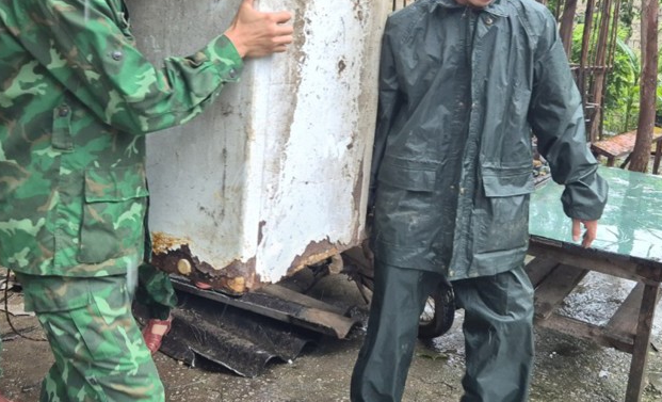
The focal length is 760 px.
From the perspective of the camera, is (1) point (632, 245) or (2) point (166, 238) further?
(1) point (632, 245)

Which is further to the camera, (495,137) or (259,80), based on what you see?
(495,137)

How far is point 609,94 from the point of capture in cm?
1067

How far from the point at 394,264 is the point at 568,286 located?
141 cm

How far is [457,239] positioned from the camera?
8.52ft

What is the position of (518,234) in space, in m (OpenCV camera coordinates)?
(0.66, 0.11, 2.71)

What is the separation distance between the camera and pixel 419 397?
11.1ft

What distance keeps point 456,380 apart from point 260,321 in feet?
3.18

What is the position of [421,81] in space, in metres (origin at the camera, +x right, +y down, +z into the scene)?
(0.30, -0.40, 2.56)

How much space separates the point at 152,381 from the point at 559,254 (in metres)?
2.02

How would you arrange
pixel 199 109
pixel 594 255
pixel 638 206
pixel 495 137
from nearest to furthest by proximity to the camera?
pixel 199 109 → pixel 495 137 → pixel 594 255 → pixel 638 206

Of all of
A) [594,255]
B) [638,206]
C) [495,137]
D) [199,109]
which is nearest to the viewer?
[199,109]

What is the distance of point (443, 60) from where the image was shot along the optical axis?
2.54 m

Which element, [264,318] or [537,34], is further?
[264,318]

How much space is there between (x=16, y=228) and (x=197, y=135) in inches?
19.7

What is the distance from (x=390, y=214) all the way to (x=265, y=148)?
0.84m

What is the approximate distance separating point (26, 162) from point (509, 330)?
1.75 meters

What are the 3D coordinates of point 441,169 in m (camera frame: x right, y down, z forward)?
(0.38, -0.11, 2.62)

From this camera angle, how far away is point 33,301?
1904 millimetres

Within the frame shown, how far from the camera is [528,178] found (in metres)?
2.72

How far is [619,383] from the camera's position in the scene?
366 centimetres

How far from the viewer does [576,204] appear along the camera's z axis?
2.77 meters

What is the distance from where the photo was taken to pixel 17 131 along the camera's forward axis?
71.9 inches
